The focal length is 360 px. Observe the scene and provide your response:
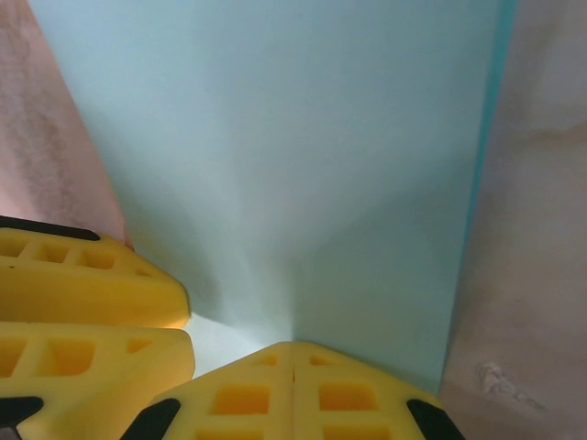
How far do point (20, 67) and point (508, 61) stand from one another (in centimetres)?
14.3

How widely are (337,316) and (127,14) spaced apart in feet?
0.271

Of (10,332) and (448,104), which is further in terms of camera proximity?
(10,332)

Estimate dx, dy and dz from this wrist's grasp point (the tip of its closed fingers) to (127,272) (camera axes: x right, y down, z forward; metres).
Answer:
(-0.048, -0.021, 0.009)

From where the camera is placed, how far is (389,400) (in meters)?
0.063

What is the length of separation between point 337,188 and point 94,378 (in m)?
0.061

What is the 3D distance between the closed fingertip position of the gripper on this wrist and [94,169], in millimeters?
87

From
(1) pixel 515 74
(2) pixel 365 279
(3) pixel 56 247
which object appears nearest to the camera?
(1) pixel 515 74

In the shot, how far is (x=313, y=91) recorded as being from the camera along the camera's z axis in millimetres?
64

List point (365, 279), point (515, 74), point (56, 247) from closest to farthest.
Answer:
point (515, 74) → point (365, 279) → point (56, 247)

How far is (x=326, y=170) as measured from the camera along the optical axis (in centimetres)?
6.8

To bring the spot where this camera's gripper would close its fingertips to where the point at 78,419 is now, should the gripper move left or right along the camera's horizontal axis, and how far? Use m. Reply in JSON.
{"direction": "left", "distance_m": 0.040}

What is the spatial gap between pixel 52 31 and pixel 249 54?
66 mm

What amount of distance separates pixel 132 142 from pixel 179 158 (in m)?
0.018

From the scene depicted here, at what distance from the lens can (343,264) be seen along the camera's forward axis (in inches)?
2.92

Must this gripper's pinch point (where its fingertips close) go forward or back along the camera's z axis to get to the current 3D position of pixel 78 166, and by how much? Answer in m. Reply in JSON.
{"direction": "forward", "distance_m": 0.028}

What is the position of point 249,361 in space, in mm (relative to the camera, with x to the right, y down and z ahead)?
(-10, 30, 79)

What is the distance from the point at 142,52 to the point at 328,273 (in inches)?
2.58

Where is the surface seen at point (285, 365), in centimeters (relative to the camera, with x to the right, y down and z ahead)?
(-0.2, 3.0, 7.7)

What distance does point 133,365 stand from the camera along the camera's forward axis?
0.254ft

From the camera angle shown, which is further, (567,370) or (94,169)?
(94,169)

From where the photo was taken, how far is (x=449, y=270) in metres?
0.063

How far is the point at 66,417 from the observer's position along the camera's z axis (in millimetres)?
64

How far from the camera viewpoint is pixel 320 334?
0.085 m

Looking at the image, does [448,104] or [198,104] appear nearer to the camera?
[448,104]

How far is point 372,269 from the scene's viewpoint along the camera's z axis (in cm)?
7.1

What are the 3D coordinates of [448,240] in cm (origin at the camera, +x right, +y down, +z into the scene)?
(2.6, 0.3, 6.1)
